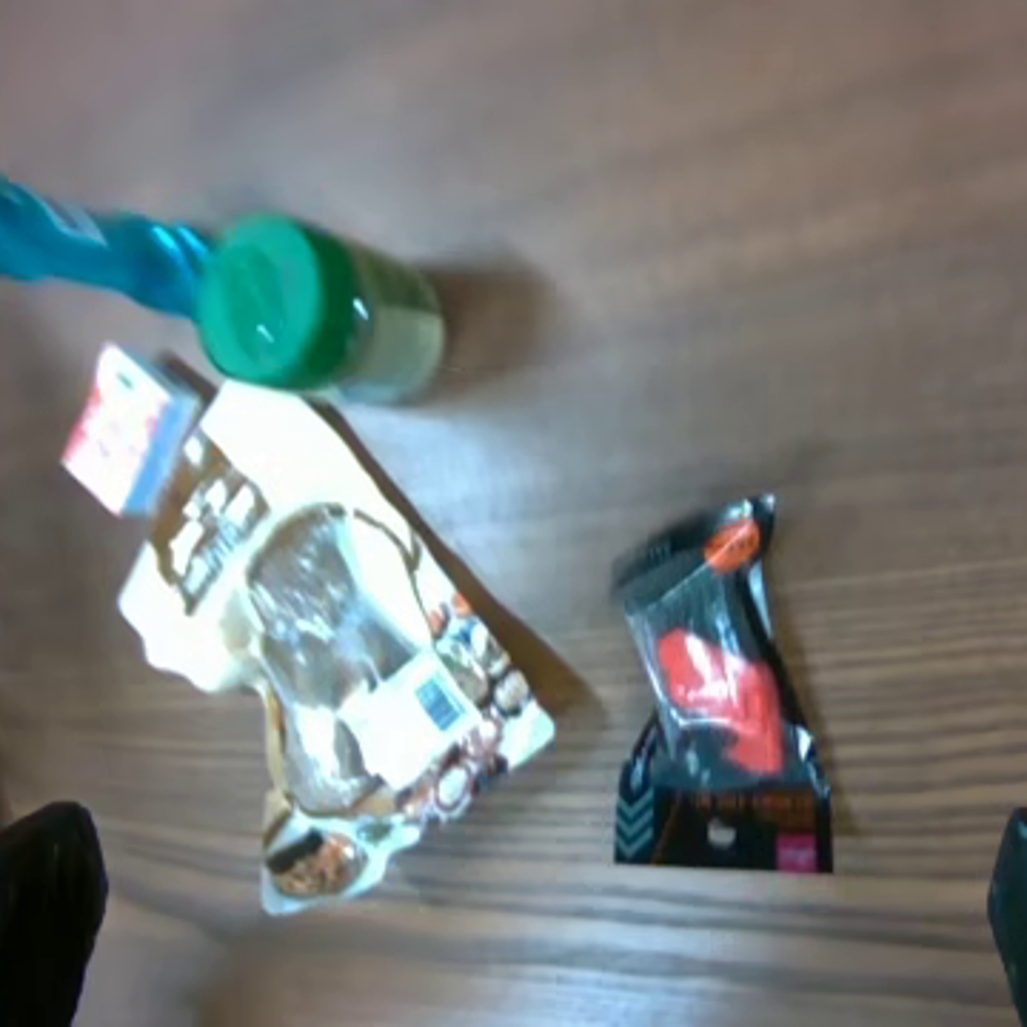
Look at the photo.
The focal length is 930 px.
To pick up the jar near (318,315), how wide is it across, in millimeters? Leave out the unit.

59

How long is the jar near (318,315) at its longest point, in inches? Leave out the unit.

3.8

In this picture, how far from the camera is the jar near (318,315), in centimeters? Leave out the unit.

33.2

